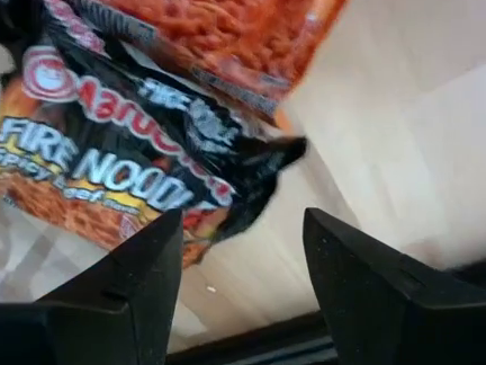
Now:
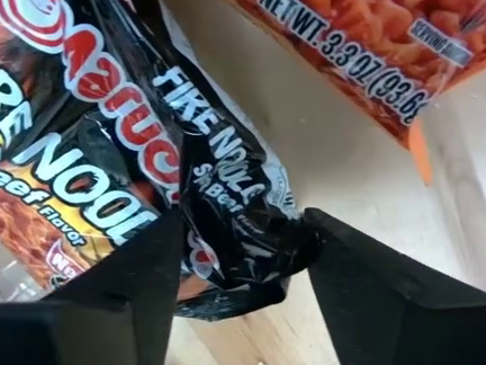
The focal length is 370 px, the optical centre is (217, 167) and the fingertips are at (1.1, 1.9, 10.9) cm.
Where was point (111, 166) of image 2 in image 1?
[136, 155]
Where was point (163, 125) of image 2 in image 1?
[155, 117]
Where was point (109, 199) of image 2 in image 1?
[144, 177]
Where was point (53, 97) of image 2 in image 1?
[81, 127]
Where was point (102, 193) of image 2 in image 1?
[138, 175]
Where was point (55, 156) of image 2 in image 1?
[97, 163]
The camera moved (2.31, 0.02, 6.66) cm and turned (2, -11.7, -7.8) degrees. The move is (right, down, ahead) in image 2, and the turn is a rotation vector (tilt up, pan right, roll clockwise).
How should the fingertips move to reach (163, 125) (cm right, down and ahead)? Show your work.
Match in image 1: (155, 117)
Lens distortion: small
Without the rotation = (155, 117) rotated by (-2, 11.7, 7.8) degrees = (237, 128)
Parallax in x = 237 - 163 = 74 px
Pixels from centre = 237 - 217 = 20 px
Depth = (focal length * move right - pixels from centre * move ahead) / parallax = (370 * 2.31 - 20 * 6.66) / 74 = (854.7 - 133.2) / 74 = 721.5 / 74 = 9.8 cm
Right of the camera = (x - centre x) * depth / focal length = (163 - 217) * 9.8 / 370 = -1.4 cm
Down from the camera = (y - centre y) * depth / focal length = (125 - 167) * 9.8 / 370 = -1.1 cm
Offset = (right, down, depth) - fingertips = (-1.4, -1.1, 9.8) - (1.1, 1.9, 10.9) = (-2.5, -3.0, -1.1) cm
Between the fingers? no
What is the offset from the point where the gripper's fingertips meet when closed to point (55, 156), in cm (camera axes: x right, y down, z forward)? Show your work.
Match in image 1: (97, 163)
Lens distortion: small
Without the rotation = (97, 163) rotated by (-2, 11.7, 7.8) degrees = (177, 165)
Parallax in x = 177 - 55 = 122 px
Pixels from centre = 177 - 217 = -40 px
Depth = (focal length * move right - pixels from centre * move ahead) / parallax = (370 * 2.31 - (-40) * 6.66) / 122 = (854.7 - (-266.4)) / 122 = 1121.1 / 122 = 9.2 cm
Right of the camera = (x - centre x) * depth / focal length = (55 - 217) * 9.2 / 370 = -4.0 cm
Down from the camera = (y - centre y) * depth / focal length = (156 - 167) * 9.2 / 370 = -0.3 cm
Offset = (right, down, depth) - fingertips = (-4.0, -0.3, 9.2) - (1.1, 1.9, 10.9) = (-5.1, -2.2, -1.7) cm
Between the fingers? no
